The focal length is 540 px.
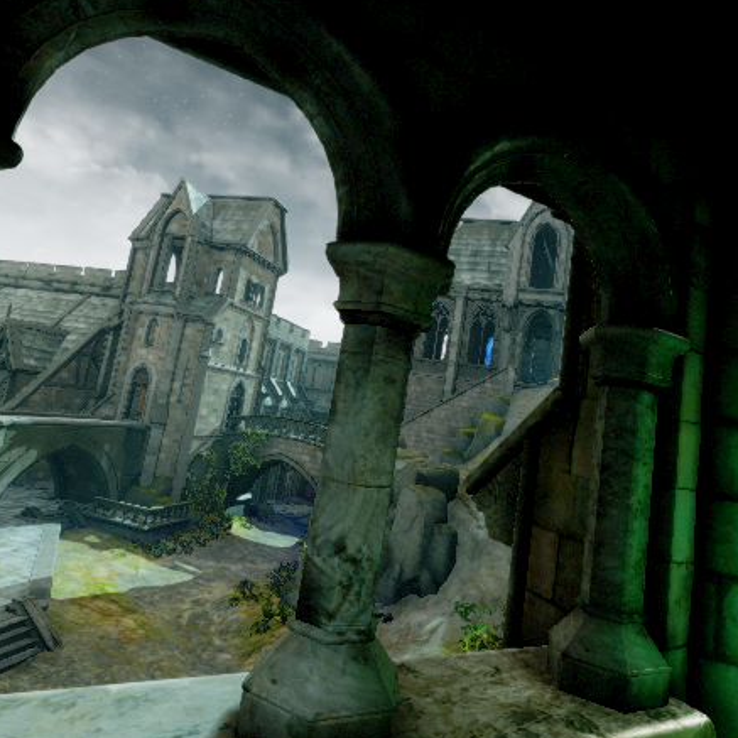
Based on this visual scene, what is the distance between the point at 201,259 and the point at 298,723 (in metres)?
39.1

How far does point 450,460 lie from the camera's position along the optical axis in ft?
101

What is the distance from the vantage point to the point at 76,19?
1417mm

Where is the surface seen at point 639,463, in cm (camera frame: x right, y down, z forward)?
(118, 41, 236)

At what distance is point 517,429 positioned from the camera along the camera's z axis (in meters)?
3.09

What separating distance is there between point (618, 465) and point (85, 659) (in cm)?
1984

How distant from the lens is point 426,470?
2224 cm

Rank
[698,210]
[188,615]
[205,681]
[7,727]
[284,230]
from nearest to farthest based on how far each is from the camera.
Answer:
[7,727]
[205,681]
[698,210]
[188,615]
[284,230]

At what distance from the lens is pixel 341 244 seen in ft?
5.81

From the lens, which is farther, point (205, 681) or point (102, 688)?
point (205, 681)

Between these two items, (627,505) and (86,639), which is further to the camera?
(86,639)

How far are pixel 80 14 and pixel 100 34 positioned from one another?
6 centimetres

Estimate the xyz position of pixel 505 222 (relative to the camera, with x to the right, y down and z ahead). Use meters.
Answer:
(10.39, -11.23, 39.84)

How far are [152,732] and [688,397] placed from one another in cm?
243

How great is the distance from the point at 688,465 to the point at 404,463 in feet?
69.2

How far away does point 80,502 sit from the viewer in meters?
33.5

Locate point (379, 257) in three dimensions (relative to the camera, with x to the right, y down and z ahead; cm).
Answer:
(3, -36, 170)

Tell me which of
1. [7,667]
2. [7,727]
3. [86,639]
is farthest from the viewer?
[86,639]

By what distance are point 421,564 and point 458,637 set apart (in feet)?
10.0

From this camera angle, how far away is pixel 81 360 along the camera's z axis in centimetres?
3931

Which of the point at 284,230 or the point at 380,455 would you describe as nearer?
the point at 380,455

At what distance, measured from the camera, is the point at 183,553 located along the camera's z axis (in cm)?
3047

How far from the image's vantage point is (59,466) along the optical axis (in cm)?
3335
